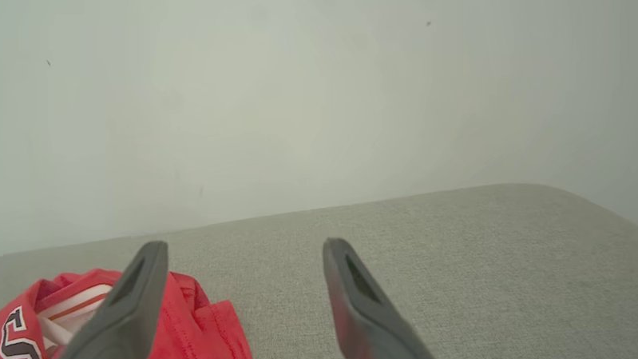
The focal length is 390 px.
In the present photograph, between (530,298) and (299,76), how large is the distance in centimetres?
43.9

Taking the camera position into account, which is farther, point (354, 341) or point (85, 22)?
point (85, 22)

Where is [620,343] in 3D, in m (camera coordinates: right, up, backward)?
(0.187, -0.102, -0.252)

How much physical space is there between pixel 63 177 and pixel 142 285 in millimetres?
666

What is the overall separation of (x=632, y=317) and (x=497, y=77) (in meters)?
0.440

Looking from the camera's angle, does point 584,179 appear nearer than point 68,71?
No

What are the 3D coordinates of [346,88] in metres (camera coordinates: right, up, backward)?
(0.037, 0.134, -0.628)

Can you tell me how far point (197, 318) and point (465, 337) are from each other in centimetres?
18.5

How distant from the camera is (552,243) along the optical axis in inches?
14.68

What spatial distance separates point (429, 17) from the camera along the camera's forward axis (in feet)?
2.010

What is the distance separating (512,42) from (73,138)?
2.241ft

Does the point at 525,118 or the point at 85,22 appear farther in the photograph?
the point at 525,118

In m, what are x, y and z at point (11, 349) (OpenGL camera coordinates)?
(-0.185, -0.101, -0.197)

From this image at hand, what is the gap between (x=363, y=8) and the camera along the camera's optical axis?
601mm

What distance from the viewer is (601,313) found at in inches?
11.04

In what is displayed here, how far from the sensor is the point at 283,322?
28.9 centimetres

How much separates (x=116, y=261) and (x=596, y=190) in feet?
2.424

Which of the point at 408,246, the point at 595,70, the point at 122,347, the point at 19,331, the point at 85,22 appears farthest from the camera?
the point at 595,70

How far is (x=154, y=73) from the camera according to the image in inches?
23.37

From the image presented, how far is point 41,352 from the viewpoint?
0.671 ft

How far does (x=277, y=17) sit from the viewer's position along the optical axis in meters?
0.594

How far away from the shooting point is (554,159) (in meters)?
0.683

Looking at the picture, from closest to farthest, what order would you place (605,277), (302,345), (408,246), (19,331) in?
(19,331)
(302,345)
(605,277)
(408,246)
